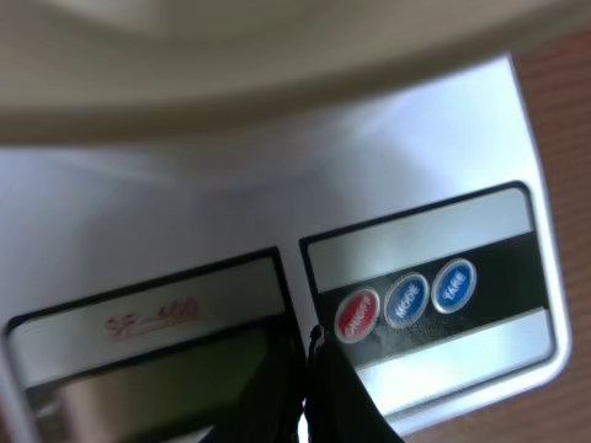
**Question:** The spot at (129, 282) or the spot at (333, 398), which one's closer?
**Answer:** The spot at (333, 398) is in front.

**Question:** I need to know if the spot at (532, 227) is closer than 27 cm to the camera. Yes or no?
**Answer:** yes

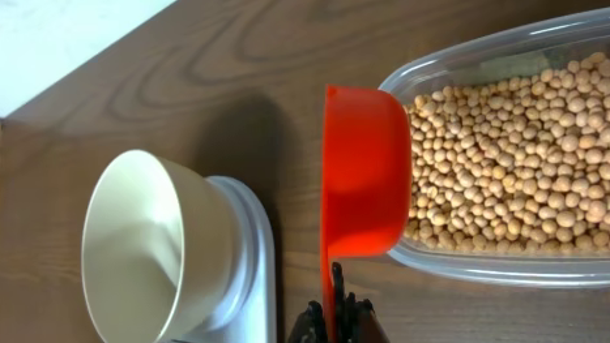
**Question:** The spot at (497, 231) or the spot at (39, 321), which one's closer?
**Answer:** The spot at (497, 231) is in front.

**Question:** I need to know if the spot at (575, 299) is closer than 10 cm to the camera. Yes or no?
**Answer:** no

